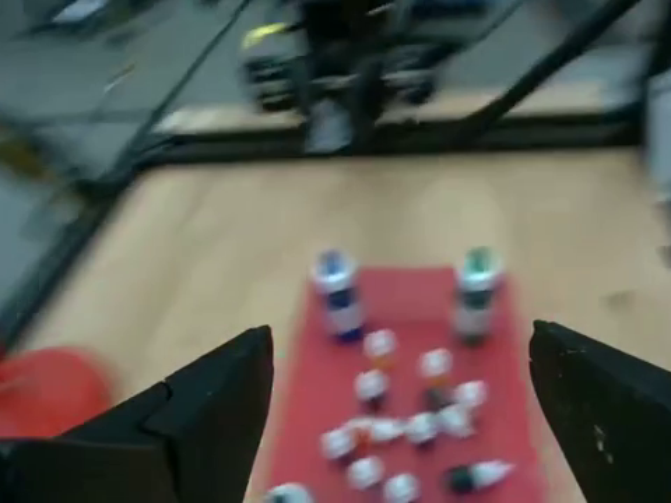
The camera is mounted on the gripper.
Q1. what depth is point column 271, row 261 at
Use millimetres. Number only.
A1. 554

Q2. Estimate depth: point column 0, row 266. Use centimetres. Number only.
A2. 171.0

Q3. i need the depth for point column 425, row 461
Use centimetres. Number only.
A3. 36.8

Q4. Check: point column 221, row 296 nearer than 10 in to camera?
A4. no

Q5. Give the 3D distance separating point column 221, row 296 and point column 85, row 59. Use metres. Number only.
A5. 3.073

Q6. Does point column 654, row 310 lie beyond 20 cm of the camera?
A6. yes

